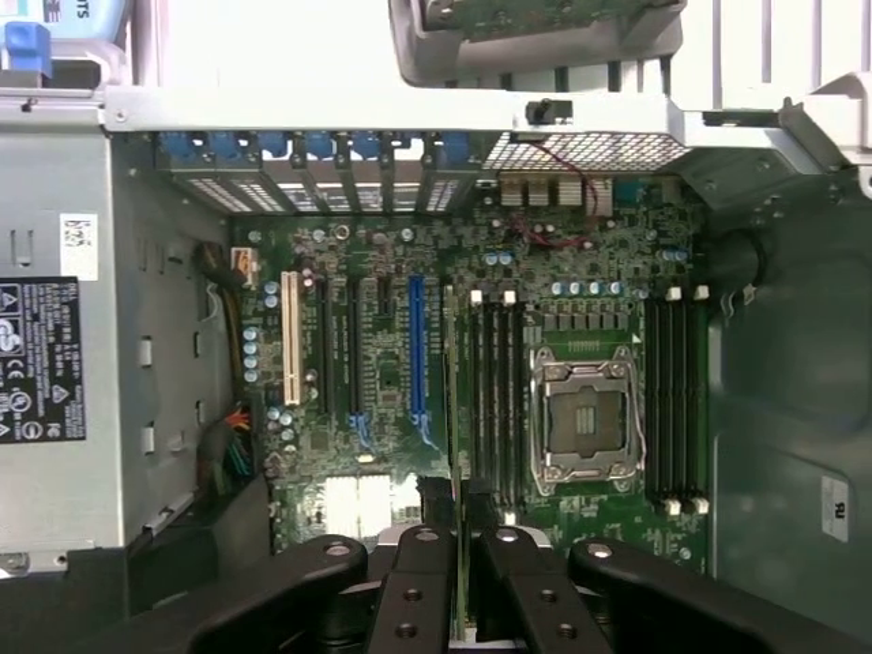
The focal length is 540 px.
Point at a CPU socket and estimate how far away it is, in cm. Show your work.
Pixel: (586, 425)
Edge pixels: (585, 362), (587, 480)
Size in pixels = √((587 - 585)² + (480 - 362)²) = 118 px
True size ≈ 8.3 cm
Depth = focal length × true size / size in pixels = 540 × 8.3 / 118 = 38.0 cm
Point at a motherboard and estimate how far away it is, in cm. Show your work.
Pixel: (510, 344)
Edge pixels: (245, 374), (705, 374)
Size in pixels = 705 - 245 = 460 px
True size ≈ 31.8 cm
Depth = focal length × true size / size in pixels = 540 × 31.8 / 460 = 37.3 cm
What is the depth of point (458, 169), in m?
0.26
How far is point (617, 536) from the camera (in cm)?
38.0
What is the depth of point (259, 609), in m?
0.08
